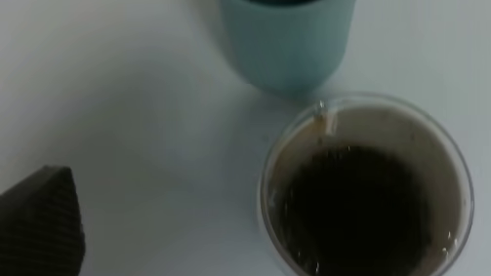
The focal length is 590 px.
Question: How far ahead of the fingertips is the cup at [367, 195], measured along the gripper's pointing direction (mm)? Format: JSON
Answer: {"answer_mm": 114}

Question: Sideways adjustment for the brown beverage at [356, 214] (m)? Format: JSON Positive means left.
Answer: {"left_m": -0.015}

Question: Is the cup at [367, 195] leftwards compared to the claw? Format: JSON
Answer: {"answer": false}

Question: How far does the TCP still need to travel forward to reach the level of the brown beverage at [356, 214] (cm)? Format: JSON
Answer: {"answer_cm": 10.8}

